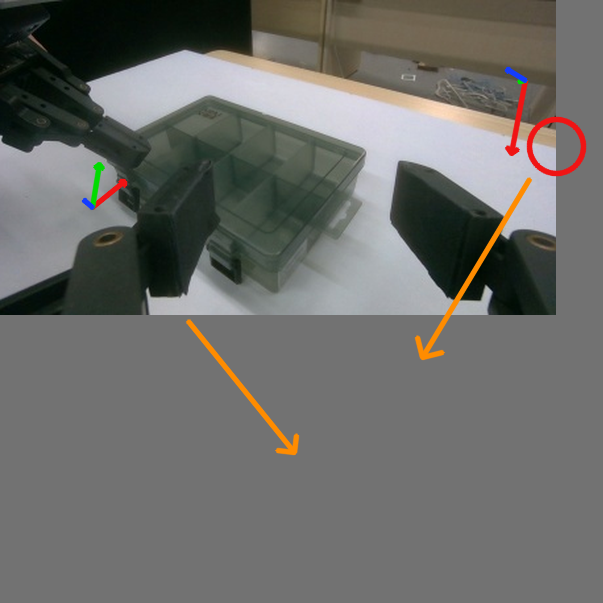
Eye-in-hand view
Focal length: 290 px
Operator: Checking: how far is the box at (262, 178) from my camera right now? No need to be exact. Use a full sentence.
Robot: From where the picture was taken, the box at (262, 178) is about 24 centimetres away.
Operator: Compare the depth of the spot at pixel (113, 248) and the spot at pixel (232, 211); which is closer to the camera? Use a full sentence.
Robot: Between the spot at pixel (113, 248) and the spot at pixel (232, 211), the one that comes first in depth is the spot at pixel (113, 248).
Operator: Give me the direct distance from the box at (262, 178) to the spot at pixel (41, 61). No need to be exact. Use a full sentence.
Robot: As the crow flies, the box at (262, 178) to the spot at pixel (41, 61) is 18 centimetres.
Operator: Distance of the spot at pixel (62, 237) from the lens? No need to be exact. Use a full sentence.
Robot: The camera's distance to the spot at pixel (62, 237) comes out to 23 centimetres.
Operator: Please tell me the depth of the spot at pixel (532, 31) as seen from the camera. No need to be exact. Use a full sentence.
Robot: The spot at pixel (532, 31) is at a depth of 120 centimetres.
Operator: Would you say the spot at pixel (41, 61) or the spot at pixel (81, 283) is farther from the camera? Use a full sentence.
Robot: Depth comparison of the spot at pixel (41, 61) and the spot at pixel (81, 283): the farther is the spot at pixel (41, 61).
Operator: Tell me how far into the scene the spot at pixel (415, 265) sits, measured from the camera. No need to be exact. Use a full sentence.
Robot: The image puts the spot at pixel (415, 265) at a depth of 21 centimetres.
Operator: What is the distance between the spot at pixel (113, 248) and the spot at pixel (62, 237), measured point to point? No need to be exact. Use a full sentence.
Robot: The spot at pixel (62, 237) lies at a distance from the spot at pixel (113, 248) of about 23 centimetres.
